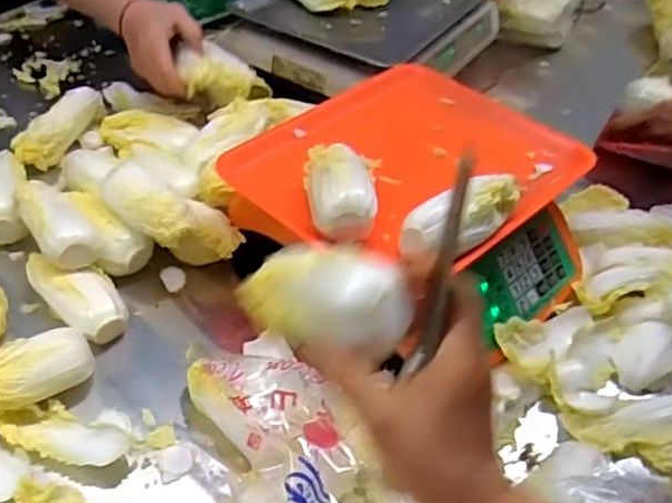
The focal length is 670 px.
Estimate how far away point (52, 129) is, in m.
0.770
